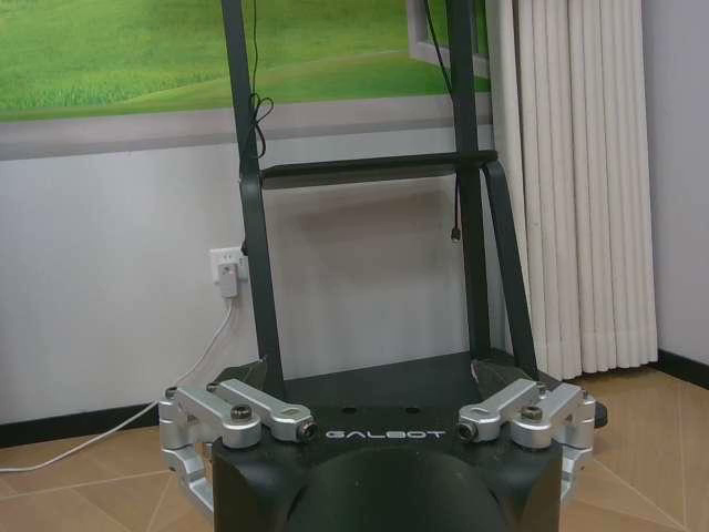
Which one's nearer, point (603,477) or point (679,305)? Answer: point (603,477)
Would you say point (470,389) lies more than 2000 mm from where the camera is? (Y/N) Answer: N
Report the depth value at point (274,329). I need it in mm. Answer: 829
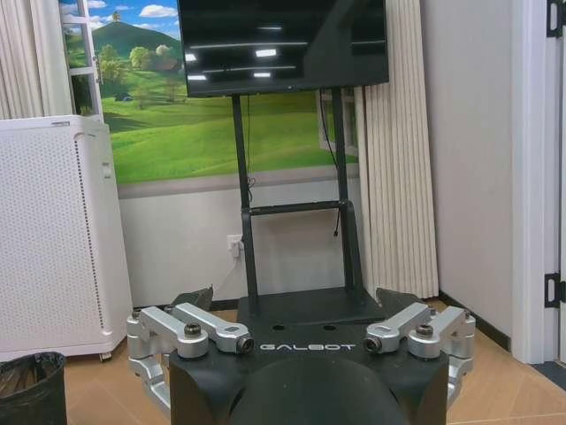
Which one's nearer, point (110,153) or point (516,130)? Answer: point (516,130)
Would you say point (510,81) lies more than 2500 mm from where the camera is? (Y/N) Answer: N
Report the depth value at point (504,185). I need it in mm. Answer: 1301
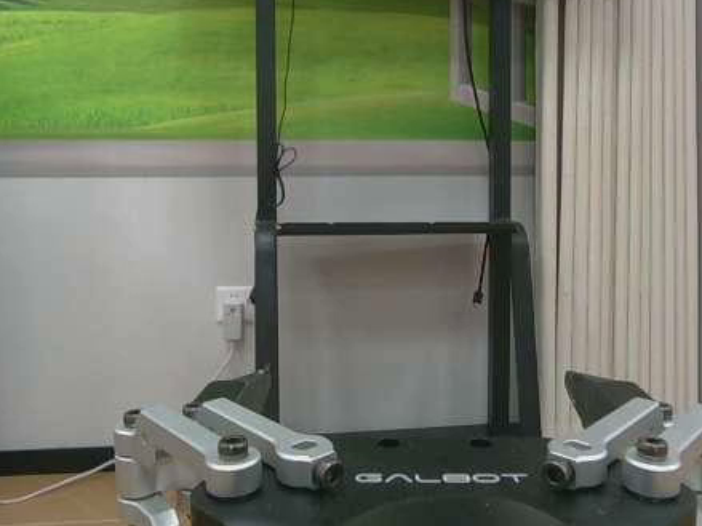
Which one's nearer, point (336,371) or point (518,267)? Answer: point (518,267)
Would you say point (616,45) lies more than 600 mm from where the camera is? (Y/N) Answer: Y
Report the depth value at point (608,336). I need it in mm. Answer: 1407
